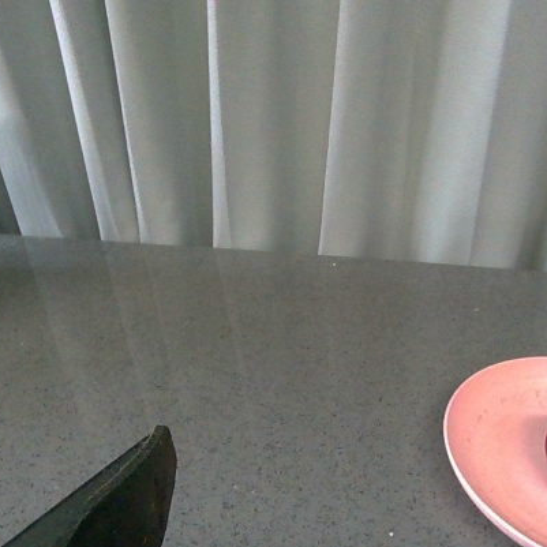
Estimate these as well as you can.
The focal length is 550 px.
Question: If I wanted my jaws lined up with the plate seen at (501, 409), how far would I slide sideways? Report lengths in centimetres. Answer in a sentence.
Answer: Taken left-right from the claw, the plate seen at (501, 409) is located 13.2 cm to the right.

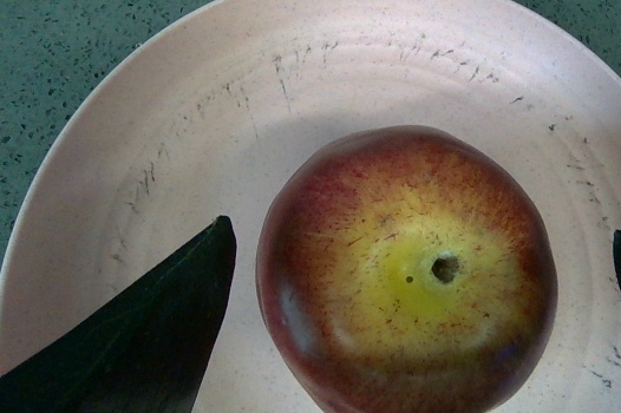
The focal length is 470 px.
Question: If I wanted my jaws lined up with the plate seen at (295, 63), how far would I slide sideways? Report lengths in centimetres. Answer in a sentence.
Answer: Taken left-right from the claw, the plate seen at (295, 63) is located 4.3 cm to the left.

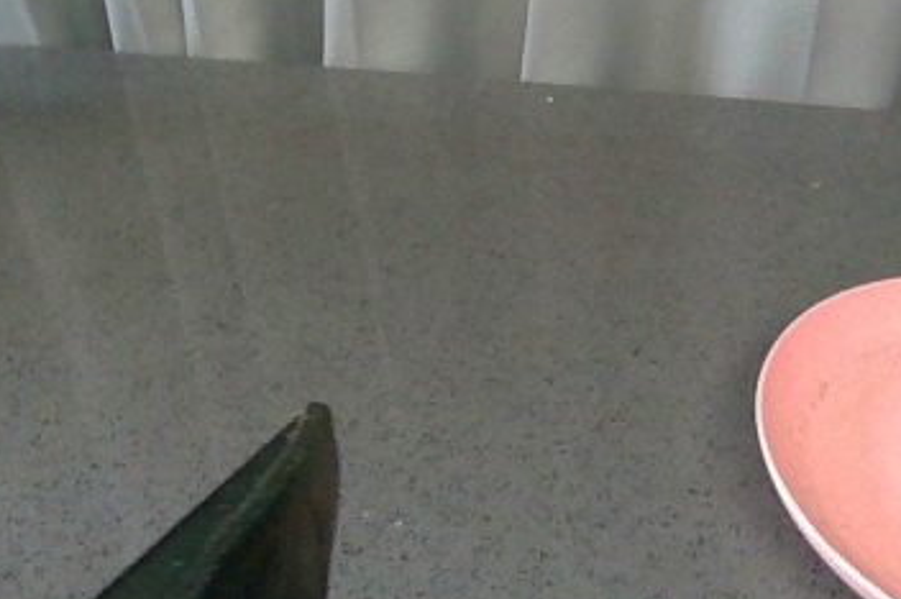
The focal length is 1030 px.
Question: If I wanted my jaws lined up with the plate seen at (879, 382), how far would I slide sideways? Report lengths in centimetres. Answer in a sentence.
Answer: Taken left-right from the claw, the plate seen at (879, 382) is located 14.2 cm to the right.

